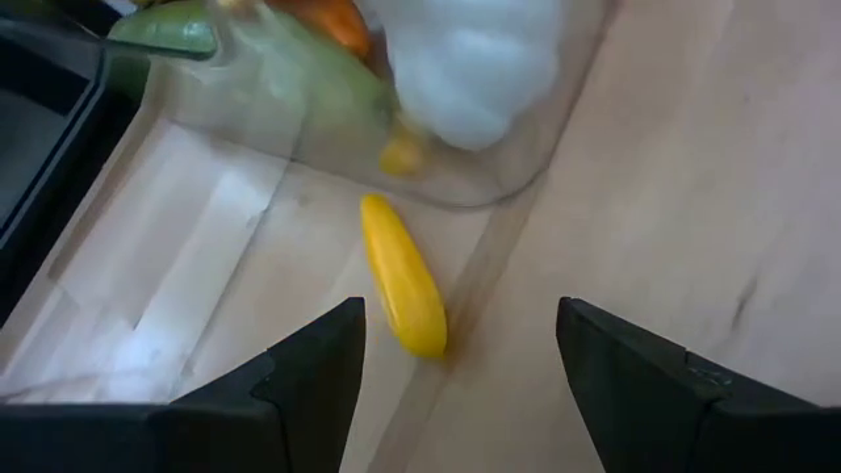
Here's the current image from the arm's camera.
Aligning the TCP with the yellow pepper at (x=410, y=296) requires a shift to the left.
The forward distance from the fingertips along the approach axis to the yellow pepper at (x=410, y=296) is 2.6 centimeters.
